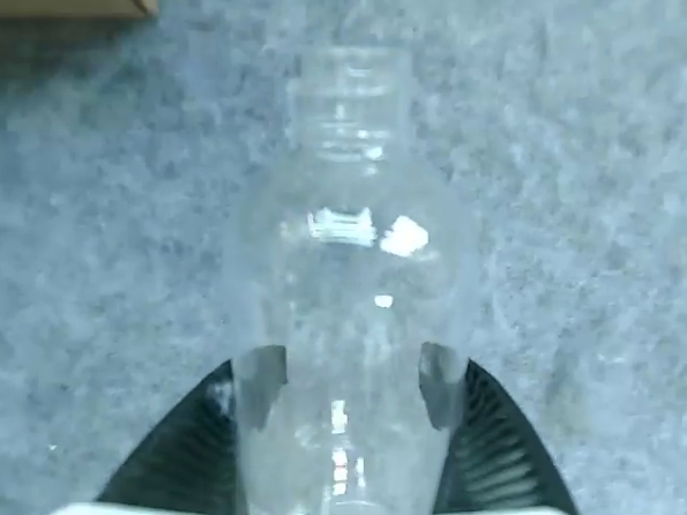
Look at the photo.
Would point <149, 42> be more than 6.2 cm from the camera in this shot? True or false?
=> true
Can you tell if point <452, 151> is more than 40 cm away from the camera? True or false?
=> false
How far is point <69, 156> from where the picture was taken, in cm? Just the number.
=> 14.2
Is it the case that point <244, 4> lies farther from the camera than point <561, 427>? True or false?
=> false
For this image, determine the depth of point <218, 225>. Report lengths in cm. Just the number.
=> 14.8
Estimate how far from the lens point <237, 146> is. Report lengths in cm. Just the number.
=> 14.5
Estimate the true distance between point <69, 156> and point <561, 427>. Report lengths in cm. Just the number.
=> 16.8
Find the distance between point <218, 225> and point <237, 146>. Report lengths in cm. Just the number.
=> 2.3
